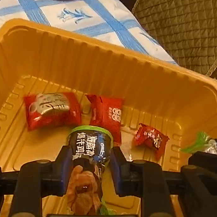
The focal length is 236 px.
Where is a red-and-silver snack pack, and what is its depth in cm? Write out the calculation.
Location: (51, 110)
Opposite edges: (26, 113), (80, 107)
Size in pixels = √((80 - 26)² + (113 - 107)²) = 54 px
Physical size ≈ 5.8 cm
Depth = focal length · physical size / size in pixels = 236 · 5.8 / 54 = 25.3 cm
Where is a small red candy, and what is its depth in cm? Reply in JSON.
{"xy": [151, 138], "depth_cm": 24.2}
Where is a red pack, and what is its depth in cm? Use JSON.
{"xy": [108, 113], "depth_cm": 24.6}
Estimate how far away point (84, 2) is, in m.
0.42
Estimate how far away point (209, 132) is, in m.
0.23
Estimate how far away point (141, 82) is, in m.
0.27
